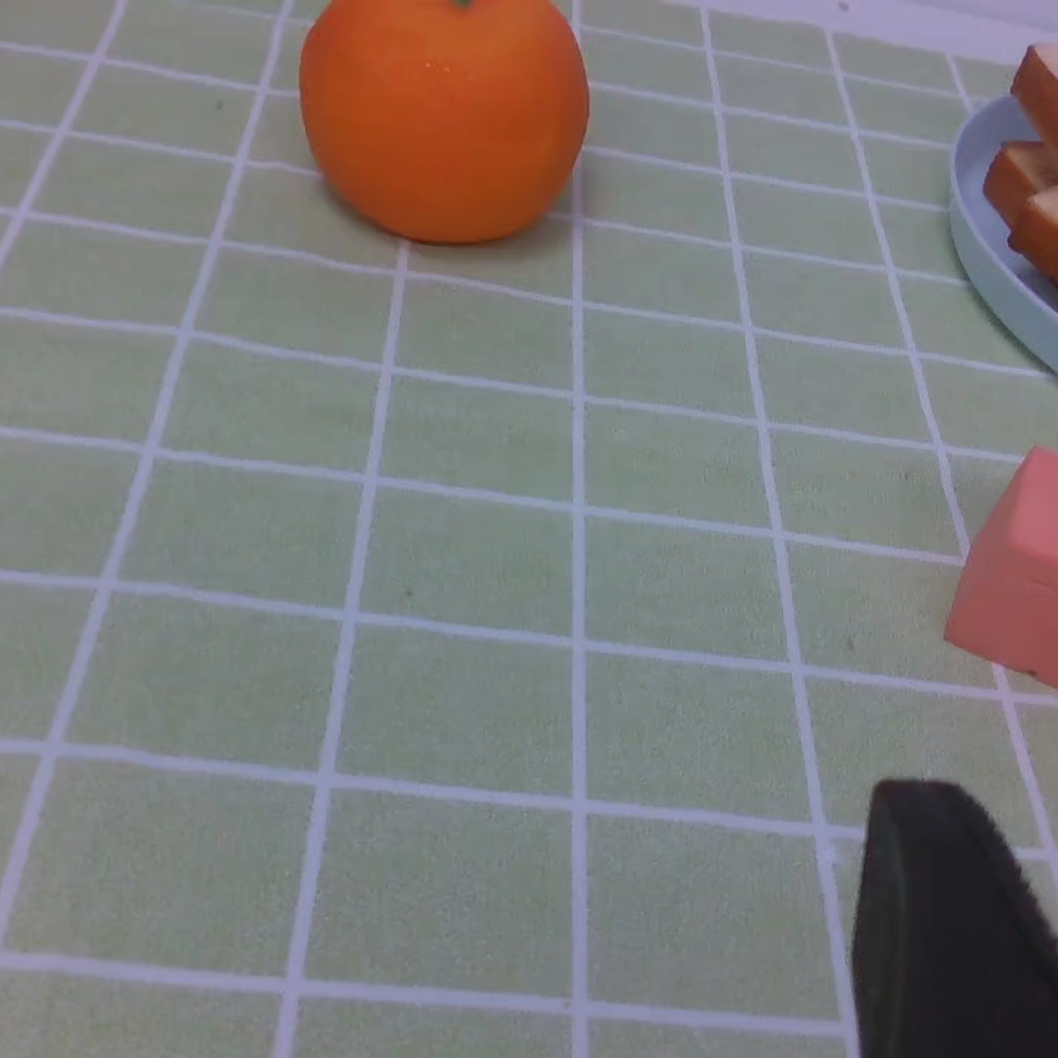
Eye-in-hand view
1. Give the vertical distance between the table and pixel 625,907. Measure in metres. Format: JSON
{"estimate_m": 0.000}
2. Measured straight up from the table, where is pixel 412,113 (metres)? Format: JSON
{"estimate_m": 0.041}
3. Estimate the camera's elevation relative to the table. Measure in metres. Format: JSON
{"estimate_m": 0.214}
